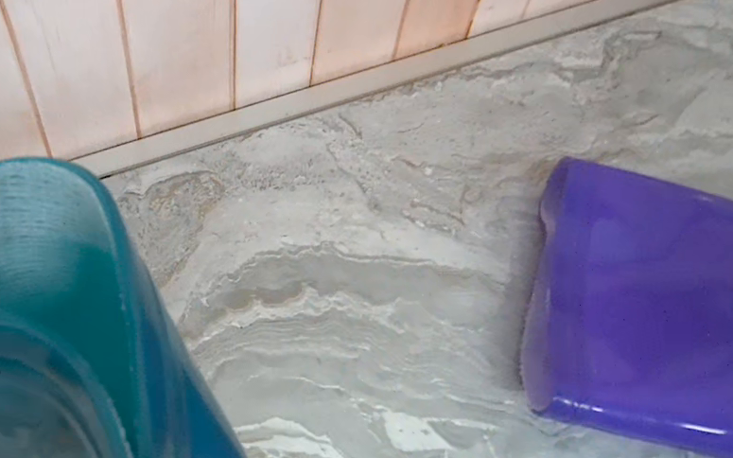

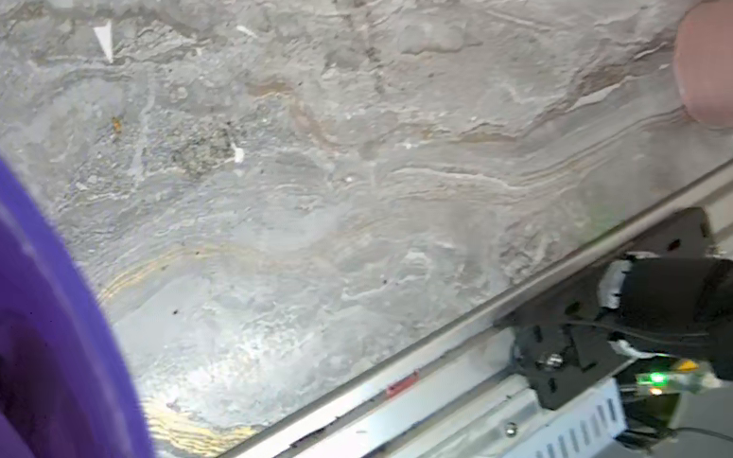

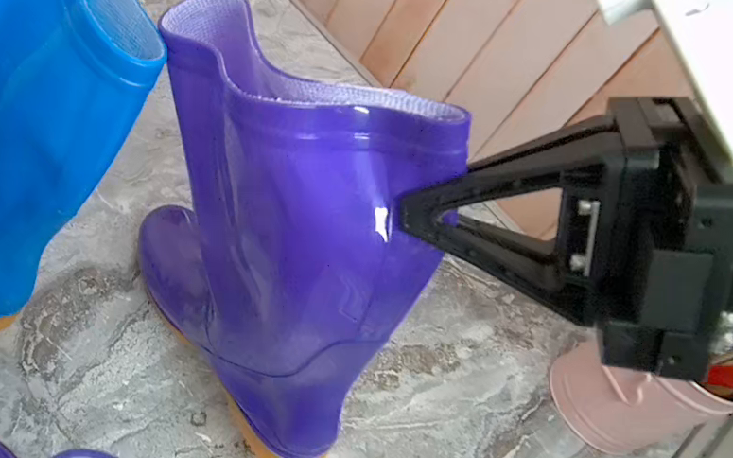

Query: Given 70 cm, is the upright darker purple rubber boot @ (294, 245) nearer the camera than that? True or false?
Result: True
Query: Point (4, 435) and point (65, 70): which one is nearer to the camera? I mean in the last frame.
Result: Point (65, 70)
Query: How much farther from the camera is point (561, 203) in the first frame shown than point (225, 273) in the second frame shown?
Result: 7.3 cm
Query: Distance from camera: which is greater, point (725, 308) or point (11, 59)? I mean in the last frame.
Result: Point (11, 59)
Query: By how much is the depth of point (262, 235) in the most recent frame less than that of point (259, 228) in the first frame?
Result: 10.3 cm
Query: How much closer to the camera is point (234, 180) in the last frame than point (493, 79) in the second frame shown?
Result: 17.1 cm
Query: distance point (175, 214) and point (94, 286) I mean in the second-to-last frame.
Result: Approximately 5.7 cm
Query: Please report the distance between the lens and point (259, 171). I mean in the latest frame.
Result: Approximately 28.5 cm
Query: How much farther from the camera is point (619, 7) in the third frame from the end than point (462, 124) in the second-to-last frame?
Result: 12.3 cm
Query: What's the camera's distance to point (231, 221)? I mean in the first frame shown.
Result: Approximately 40.8 cm
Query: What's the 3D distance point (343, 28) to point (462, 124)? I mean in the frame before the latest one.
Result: Approximately 10.4 cm
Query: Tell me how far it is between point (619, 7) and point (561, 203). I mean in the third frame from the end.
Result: Approximately 22.7 cm
